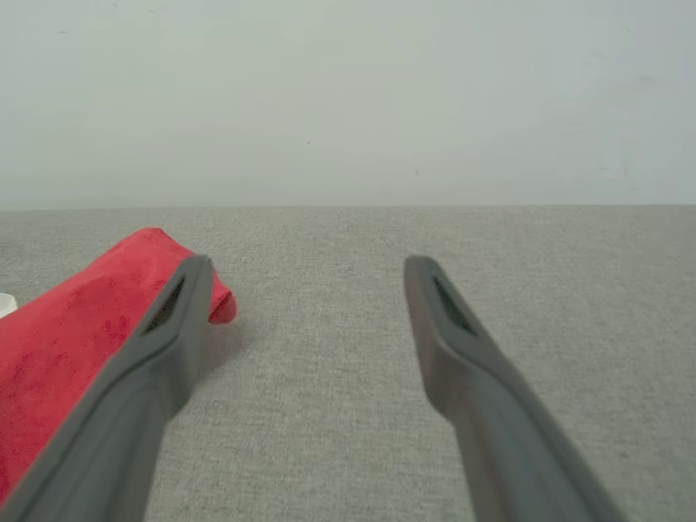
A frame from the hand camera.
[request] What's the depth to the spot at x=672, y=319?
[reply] About 29.1 cm
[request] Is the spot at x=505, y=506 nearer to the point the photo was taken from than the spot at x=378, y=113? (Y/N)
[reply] Y
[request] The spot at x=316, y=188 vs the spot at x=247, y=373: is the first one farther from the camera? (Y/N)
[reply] Y
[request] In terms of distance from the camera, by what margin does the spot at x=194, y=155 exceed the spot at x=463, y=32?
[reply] About 9.3 cm
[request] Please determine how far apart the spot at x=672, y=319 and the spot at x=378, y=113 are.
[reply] About 37.1 cm
